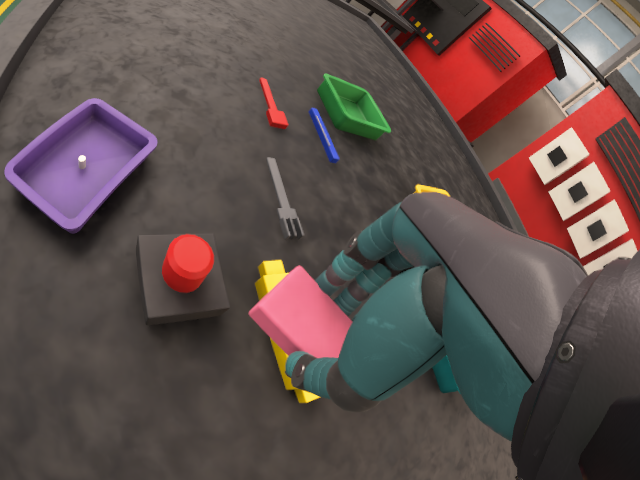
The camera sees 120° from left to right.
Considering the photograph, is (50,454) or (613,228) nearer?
(50,454)

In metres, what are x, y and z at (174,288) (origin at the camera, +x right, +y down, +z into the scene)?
(-0.144, 0.048, 0.277)

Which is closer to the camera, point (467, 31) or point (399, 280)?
point (399, 280)

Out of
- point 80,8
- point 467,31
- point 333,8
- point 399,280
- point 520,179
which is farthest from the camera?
point 467,31

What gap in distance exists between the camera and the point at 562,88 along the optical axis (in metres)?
3.359

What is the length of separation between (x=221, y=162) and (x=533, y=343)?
455 mm

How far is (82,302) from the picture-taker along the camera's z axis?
243mm

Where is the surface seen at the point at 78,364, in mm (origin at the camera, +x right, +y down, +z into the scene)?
(-235, 121, 214)

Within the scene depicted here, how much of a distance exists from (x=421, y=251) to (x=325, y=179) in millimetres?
481

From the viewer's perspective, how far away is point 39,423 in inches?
6.30

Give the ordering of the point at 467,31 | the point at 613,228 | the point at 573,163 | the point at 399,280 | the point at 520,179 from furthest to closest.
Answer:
the point at 467,31, the point at 520,179, the point at 573,163, the point at 613,228, the point at 399,280

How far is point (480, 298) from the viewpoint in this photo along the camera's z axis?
60 mm

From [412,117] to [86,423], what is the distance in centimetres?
122.5

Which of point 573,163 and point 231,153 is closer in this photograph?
point 231,153

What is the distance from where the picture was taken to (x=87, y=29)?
377 mm

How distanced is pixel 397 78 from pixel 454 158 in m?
0.472

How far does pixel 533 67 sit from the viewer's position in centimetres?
247.5

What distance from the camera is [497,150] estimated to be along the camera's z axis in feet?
14.715

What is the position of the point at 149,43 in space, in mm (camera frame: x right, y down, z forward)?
(-343, -395, 458)

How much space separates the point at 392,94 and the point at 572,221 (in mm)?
2387

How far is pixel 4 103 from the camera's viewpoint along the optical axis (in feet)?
0.783

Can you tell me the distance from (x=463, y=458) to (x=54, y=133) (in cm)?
83.4

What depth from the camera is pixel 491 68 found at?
2765mm
